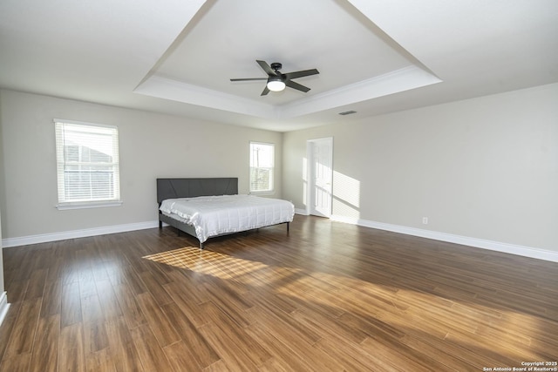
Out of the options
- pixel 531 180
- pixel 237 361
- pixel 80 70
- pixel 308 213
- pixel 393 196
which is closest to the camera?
pixel 237 361

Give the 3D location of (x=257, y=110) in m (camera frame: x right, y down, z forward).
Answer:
(-0.49, -1.73, 5.60)

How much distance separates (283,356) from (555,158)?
15.6 ft

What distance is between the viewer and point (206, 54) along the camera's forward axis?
10.9ft

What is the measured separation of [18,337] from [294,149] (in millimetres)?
6618

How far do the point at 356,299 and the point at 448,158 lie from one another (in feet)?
11.9

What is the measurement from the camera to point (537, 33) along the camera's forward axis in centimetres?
235

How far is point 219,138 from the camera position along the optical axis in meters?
6.47

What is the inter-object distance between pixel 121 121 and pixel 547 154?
739cm

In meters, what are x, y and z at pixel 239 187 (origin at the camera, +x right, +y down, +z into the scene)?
(-1.13, 0.05, 6.99)

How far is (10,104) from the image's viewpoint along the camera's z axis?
4.02 meters

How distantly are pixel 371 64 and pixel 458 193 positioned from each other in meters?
2.88

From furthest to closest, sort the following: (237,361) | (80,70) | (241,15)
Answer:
(80,70), (241,15), (237,361)

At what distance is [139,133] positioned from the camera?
5.21m

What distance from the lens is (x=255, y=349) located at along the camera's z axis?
1.77 m

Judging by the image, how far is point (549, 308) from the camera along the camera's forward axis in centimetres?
234

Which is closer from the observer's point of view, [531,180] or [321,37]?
[321,37]

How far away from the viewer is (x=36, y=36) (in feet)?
7.80

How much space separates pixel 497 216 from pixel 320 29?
4141mm

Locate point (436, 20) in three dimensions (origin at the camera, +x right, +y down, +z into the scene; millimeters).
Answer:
(1388, -1461, 2166)

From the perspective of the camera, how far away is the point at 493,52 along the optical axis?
107 inches

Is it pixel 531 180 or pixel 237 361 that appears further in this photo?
pixel 531 180
